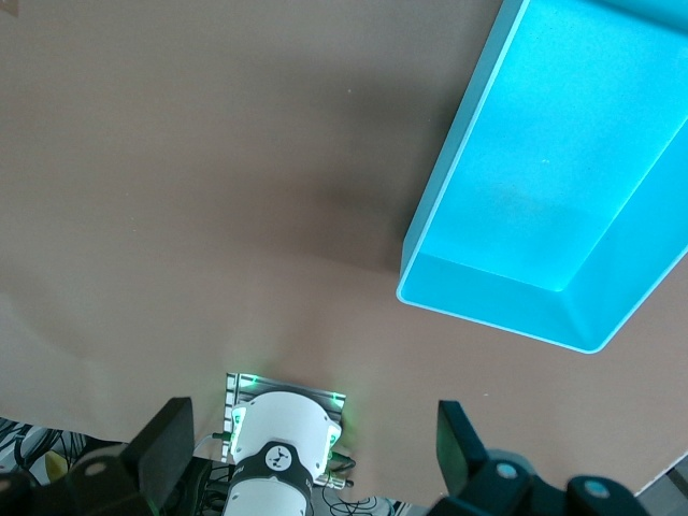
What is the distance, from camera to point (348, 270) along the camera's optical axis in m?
0.55

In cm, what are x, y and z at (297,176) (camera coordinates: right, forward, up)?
(-5.7, 48.3, 9.6)

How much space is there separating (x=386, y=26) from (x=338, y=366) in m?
0.47

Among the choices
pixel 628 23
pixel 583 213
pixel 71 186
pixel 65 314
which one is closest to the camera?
pixel 628 23

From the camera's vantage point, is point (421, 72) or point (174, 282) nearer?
point (421, 72)

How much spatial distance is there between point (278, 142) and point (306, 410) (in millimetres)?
426

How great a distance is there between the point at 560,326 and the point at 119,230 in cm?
56.1

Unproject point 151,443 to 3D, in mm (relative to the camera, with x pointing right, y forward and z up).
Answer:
(-56, 119, -53)

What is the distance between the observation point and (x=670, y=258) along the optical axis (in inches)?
15.43

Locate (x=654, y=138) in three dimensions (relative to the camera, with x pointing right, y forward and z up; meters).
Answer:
(0.319, 0.428, 0.126)

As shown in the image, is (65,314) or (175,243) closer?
(175,243)

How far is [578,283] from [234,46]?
0.47m

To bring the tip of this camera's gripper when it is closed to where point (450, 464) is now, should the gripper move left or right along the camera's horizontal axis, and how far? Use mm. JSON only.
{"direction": "right", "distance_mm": 43}

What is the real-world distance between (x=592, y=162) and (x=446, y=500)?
46.1 cm

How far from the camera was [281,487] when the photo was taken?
0.56 metres

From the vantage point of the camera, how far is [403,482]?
2.629ft

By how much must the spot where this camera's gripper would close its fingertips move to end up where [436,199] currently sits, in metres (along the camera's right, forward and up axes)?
(0.093, 0.216, 0.115)

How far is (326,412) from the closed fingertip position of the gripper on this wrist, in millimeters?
570

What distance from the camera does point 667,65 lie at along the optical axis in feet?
1.28

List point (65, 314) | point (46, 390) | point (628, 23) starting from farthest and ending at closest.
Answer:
point (46, 390), point (65, 314), point (628, 23)

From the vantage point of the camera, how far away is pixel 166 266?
0.57 m

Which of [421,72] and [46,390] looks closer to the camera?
[421,72]

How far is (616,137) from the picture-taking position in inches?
16.94

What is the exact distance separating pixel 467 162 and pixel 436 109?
6.9cm

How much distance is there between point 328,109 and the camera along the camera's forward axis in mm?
440

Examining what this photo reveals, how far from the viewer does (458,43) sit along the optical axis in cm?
39.8

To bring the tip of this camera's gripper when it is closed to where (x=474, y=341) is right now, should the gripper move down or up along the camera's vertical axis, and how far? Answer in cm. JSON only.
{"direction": "down", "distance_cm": 5.8}
